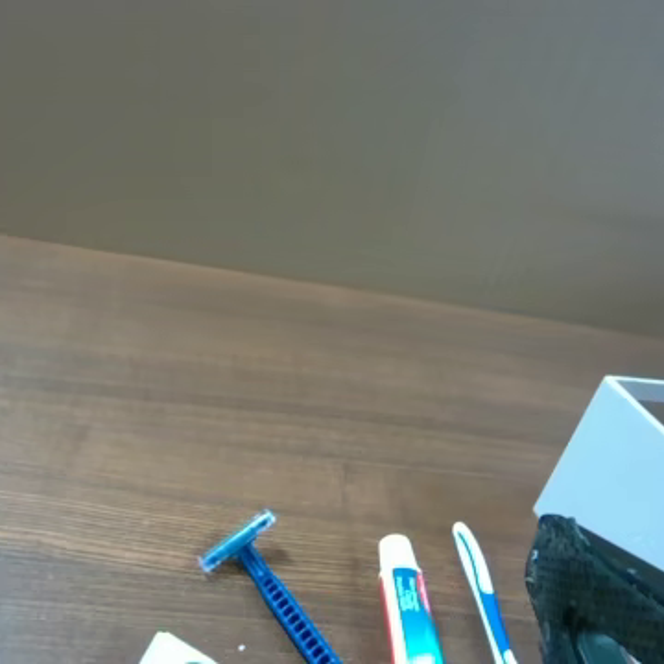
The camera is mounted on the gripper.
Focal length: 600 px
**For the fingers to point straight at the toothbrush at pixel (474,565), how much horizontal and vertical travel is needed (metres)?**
right by 0.121 and down by 0.175

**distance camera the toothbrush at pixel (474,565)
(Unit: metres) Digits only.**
0.312

